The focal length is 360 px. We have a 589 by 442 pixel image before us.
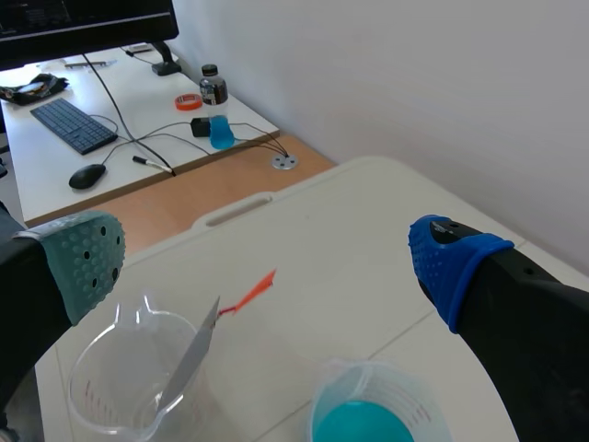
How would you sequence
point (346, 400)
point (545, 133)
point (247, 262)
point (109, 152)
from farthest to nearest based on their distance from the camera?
point (109, 152) > point (545, 133) > point (247, 262) > point (346, 400)

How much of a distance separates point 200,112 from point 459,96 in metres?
0.833

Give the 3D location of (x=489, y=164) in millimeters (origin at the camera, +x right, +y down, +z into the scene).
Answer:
(321, -92, 607)

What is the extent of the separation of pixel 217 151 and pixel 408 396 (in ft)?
2.839

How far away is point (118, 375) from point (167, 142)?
0.854 metres

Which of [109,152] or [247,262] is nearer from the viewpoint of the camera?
[247,262]

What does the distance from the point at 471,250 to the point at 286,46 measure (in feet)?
3.155

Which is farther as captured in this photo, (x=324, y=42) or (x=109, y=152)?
(x=109, y=152)

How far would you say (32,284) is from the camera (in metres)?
0.080

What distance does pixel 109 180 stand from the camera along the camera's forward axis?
0.911 meters

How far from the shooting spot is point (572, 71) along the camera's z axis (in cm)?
45.9

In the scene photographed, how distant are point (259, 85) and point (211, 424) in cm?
101.0

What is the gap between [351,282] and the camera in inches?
16.47

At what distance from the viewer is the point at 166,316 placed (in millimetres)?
293

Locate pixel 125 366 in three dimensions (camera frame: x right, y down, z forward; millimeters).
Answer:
(-147, 125, 301)

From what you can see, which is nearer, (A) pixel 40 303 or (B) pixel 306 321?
(A) pixel 40 303

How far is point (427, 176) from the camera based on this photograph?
28.66 inches

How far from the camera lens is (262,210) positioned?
510mm

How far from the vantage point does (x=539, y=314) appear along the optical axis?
69 mm

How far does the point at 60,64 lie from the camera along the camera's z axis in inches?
59.35

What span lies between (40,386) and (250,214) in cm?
29.5

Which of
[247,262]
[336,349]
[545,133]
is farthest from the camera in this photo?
[545,133]

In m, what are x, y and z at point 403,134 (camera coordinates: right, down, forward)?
(0.212, -0.171, 0.735)
